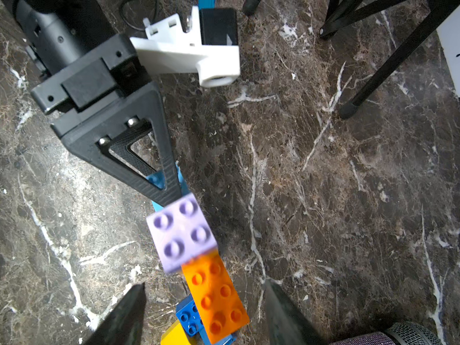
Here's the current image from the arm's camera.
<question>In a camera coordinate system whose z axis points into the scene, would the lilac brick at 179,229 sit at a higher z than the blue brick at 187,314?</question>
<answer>no</answer>
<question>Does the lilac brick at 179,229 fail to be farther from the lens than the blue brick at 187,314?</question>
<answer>yes</answer>
